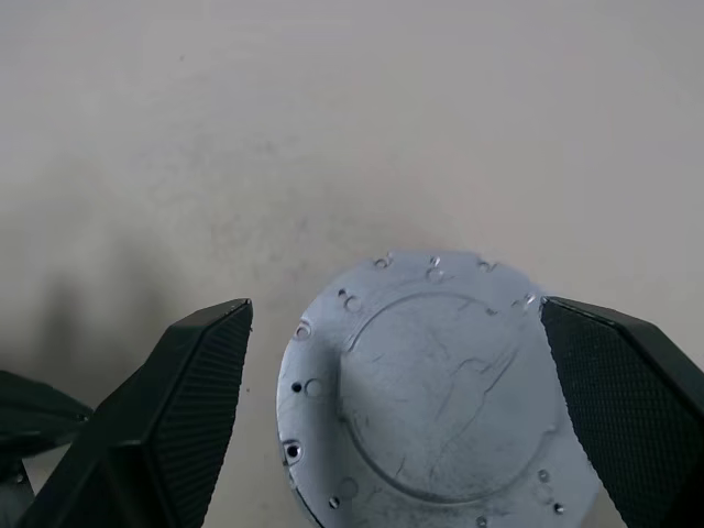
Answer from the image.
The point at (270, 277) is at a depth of 19 cm.
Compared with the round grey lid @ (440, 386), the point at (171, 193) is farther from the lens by 11 cm.
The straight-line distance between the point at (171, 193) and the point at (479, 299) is 16 cm.
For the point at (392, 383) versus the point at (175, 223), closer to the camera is the point at (392, 383).
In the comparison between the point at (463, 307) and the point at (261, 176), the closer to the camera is the point at (463, 307).
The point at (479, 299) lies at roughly 12 cm from the camera.
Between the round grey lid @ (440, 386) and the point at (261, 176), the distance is 15 cm.
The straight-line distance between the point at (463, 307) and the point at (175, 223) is 15 cm.
